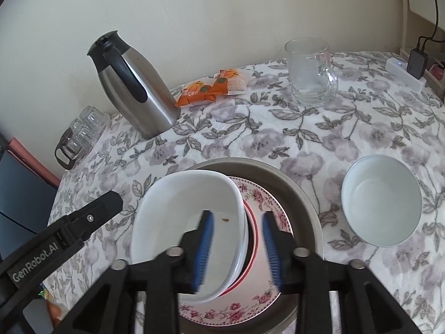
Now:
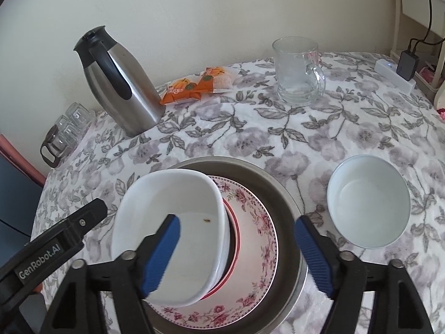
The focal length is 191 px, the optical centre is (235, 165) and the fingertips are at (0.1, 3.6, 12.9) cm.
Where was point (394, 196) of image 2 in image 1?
[406, 195]
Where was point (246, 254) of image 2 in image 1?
[264, 253]
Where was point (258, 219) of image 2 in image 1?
[275, 218]
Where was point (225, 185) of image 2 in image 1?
[243, 186]
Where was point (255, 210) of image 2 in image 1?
[272, 210]
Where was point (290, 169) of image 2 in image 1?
[305, 169]
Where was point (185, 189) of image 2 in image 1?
[204, 190]
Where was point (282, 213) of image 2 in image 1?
[298, 212]
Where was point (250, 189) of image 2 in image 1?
[267, 189]
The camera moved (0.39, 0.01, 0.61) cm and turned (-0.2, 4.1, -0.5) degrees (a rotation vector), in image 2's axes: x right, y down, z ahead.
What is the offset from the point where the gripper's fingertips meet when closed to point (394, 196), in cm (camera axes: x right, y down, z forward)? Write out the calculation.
Match in image 1: (406, 195)
Lens distortion: too large to triangulate
Depth ≈ 17.2 cm
Right of the camera ≈ 19.6 cm
Down from the camera ≈ 3.7 cm
From the fingertips = (right, down, depth) - fingertips = (19.6, 3.7, 17.2) - (0.1, 3.6, 12.9) = (19.5, 0.1, 4.3) cm
Between the fingers? no
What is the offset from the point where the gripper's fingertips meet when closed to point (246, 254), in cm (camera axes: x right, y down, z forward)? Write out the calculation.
Match in image 1: (264, 253)
Lens distortion: small
With the camera's turn undone = (264, 253) rotated by (0.2, -4.1, 0.5) degrees = (249, 252)
Parallax in x = 249 - 246 = 3 px, too small to triangulate
Depth ≈ 19.4 cm
Right of the camera ≈ 1.2 cm
Down from the camera ≈ 9.7 cm
From the fingertips = (right, down, depth) - fingertips = (1.2, 9.7, 19.4) - (0.1, 3.6, 12.9) = (1.1, 6.1, 6.5) cm
Between the fingers? no
